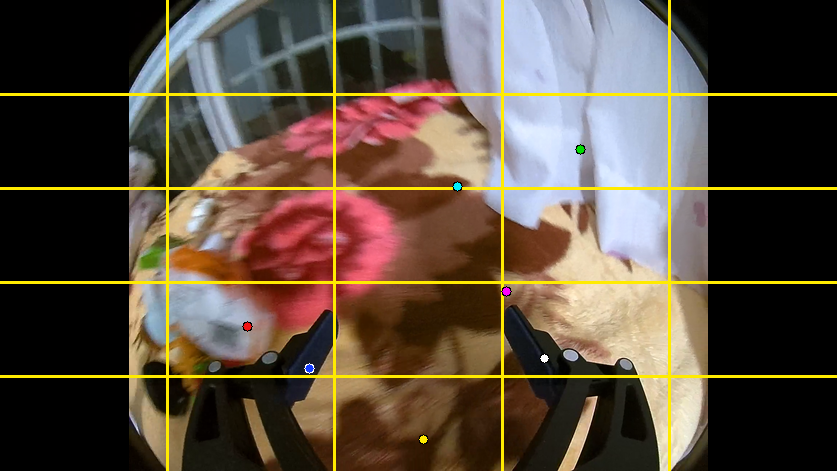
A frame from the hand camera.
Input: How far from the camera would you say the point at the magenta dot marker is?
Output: About 15.9 centimeters
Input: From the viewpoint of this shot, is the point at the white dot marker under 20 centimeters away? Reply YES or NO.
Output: YES
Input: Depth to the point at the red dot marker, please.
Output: About 15.0 centimeters
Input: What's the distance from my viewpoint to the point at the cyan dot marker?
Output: About 23.1 centimeters
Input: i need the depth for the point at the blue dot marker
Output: About 7.5 centimeters
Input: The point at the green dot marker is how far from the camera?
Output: About 18.8 centimeters
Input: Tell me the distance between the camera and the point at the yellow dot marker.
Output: About 9.1 centimeters
